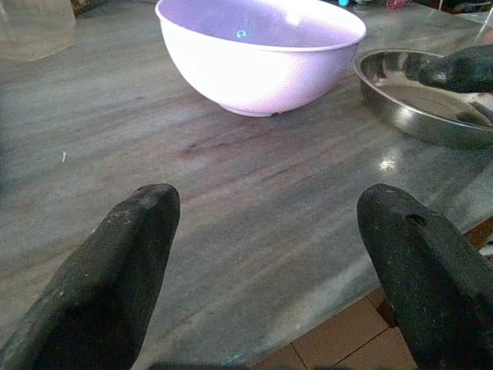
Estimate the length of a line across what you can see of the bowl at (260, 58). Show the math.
Actual span: about 10.9 cm
Edges: (171, 58), (352, 58)
Span in pixels = 352 - 171 = 181 px
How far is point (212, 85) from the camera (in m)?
0.186
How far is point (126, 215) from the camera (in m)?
0.074
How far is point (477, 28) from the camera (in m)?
0.484
